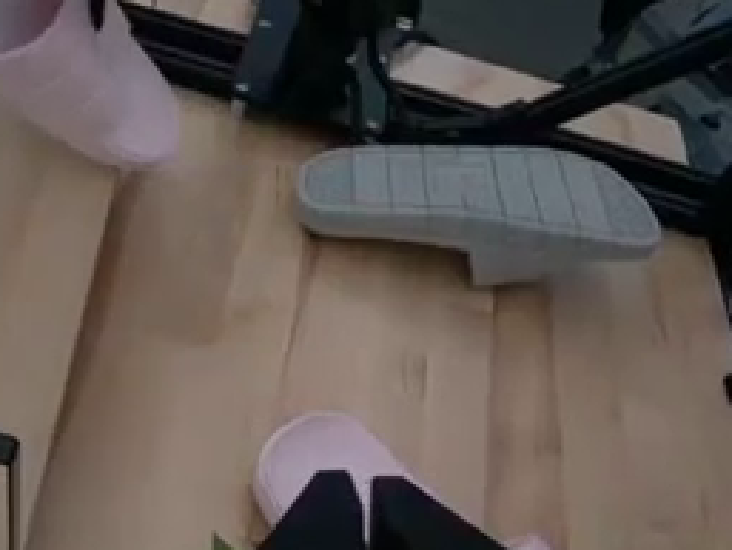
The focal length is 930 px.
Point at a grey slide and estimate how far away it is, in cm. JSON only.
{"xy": [539, 212], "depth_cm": 63.7}
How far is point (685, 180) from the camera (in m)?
0.799
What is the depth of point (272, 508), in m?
0.495
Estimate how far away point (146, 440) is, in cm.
52.4
